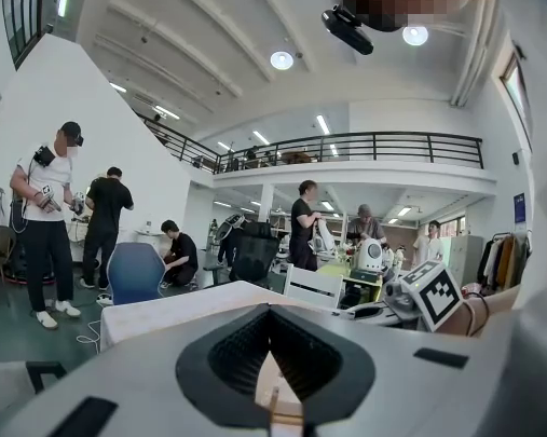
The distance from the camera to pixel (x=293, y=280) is 40.8 inches.
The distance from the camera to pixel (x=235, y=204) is 269.2 inches.
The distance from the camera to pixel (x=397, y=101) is 121.9 inches.
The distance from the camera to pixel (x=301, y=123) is 210.5 inches.
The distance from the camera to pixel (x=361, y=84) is 135.1 inches.
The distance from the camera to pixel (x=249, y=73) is 170.7 inches.
